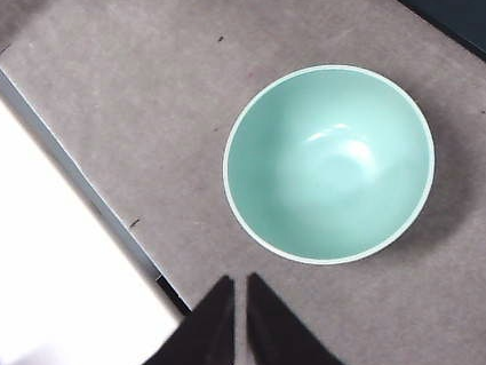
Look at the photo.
Input: Does the teal bowl at (328,157) measure wider than 200mm across? Return a boolean.
Output: false
Input: Along the viewing direction, how far away is the teal bowl at (328,157)? Tell me briefly.
Output: About 348mm.
